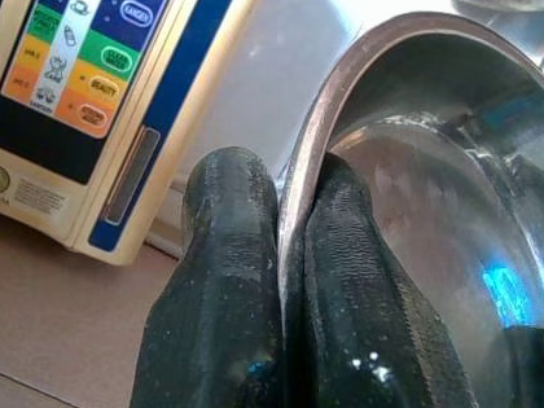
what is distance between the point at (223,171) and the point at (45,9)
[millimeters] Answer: approximately 253 millimeters
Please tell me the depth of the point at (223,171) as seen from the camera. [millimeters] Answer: approximately 94 millimeters
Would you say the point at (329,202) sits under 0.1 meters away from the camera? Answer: yes
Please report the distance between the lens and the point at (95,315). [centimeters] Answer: approximately 33.2 centimeters
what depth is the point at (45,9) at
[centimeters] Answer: approximately 28.7 centimeters
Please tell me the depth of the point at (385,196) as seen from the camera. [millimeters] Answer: approximately 155 millimeters
